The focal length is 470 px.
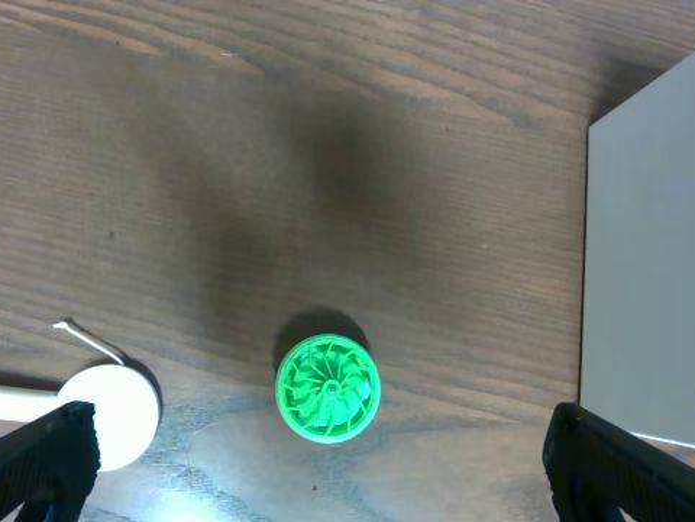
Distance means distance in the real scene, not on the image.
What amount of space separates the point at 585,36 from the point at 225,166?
26.0 cm

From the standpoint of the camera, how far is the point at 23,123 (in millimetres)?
250

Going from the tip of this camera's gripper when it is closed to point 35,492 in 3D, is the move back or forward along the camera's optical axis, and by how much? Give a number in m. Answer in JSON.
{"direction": "back", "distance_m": 0.017}

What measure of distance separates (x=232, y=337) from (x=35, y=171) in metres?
0.142

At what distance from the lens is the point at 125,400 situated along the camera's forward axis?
0.224 metres

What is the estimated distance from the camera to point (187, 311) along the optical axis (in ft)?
0.808

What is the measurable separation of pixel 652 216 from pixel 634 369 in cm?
7.5

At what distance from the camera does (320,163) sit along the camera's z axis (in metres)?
0.277

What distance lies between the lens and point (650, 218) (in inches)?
9.50

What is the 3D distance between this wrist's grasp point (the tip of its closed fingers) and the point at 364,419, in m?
0.140

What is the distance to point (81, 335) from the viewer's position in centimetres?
23.4

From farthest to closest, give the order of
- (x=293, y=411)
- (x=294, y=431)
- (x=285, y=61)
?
(x=285, y=61) → (x=294, y=431) → (x=293, y=411)

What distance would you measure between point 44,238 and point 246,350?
0.408 ft

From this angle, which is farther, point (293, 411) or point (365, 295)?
point (365, 295)

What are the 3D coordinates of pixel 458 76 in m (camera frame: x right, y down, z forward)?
(0.070, -0.118, 0.306)

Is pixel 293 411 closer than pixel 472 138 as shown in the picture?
Yes

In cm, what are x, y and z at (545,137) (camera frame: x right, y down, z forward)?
(12.5, -7.9, 30.8)

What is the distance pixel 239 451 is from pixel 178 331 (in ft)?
0.228

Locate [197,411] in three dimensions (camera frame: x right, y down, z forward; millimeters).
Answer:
(-78, 77, 237)

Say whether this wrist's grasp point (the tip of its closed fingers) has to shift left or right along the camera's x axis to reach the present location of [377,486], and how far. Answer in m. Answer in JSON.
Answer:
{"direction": "right", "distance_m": 0.023}

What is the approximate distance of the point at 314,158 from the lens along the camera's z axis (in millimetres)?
277

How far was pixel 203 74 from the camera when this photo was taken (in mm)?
275

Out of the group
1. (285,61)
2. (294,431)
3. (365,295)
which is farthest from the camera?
(285,61)

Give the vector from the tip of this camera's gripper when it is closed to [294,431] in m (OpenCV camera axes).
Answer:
(-0.020, 0.055, 0.149)

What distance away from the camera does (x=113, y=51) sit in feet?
0.880

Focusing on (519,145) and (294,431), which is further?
(519,145)

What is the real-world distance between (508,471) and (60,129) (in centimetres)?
31.3
